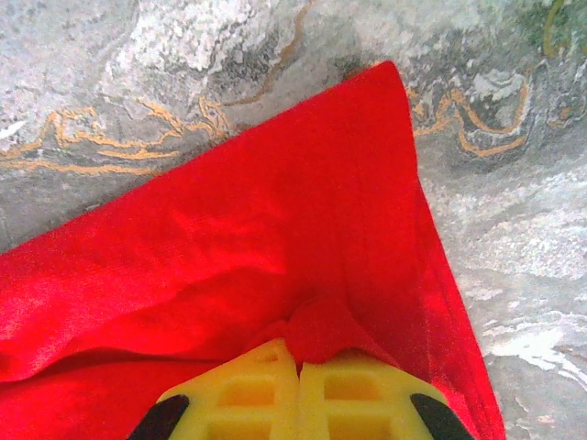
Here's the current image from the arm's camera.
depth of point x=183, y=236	10 centimetres
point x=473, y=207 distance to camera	10 centimetres
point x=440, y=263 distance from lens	10 centimetres
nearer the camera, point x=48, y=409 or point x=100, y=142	point x=100, y=142
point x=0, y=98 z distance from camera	9 centimetres
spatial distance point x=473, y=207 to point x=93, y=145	10 centimetres
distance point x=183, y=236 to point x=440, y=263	7 centimetres
